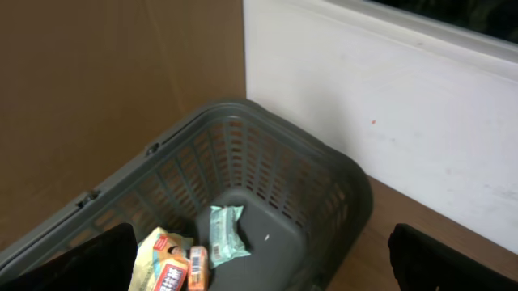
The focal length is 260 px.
Question: How far must the end effector move forward until its tips are level with the grey basket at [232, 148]? I need it in millimetres. Answer in JSON.
Answer: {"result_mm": 387}

Question: does the gripper need to shift right to line up with the grey basket
Answer in JSON.
Answer: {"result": false}

